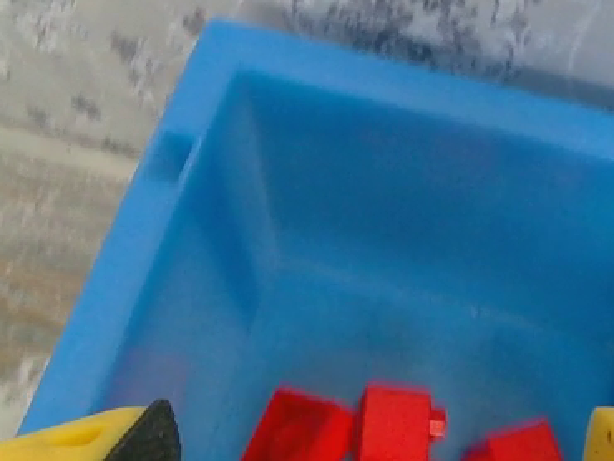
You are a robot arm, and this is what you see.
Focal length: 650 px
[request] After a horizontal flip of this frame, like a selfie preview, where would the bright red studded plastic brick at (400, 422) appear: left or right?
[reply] left
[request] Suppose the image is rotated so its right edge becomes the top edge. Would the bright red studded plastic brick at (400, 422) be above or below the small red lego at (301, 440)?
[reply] above
